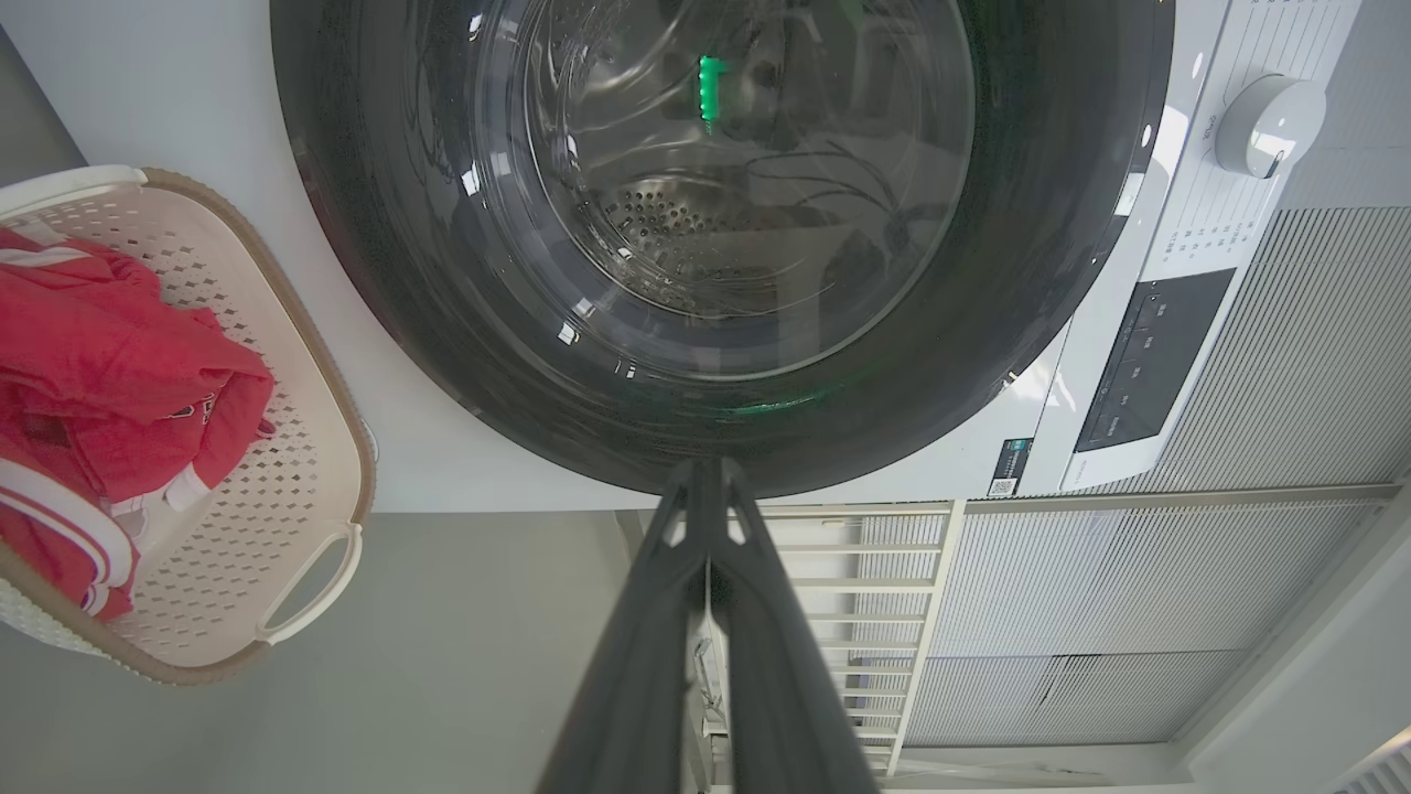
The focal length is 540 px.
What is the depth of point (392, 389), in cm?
46.6
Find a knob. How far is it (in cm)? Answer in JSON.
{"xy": [1268, 121], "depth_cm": 32.8}
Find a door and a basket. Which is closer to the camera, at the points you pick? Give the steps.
Door: pixel (440, 332), depth ≈ 37.7 cm
Basket: pixel (320, 485), depth ≈ 47.5 cm
Comparison: 37.7 < 47.5
Answer: door
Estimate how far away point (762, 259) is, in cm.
39.7
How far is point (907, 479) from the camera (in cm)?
49.9
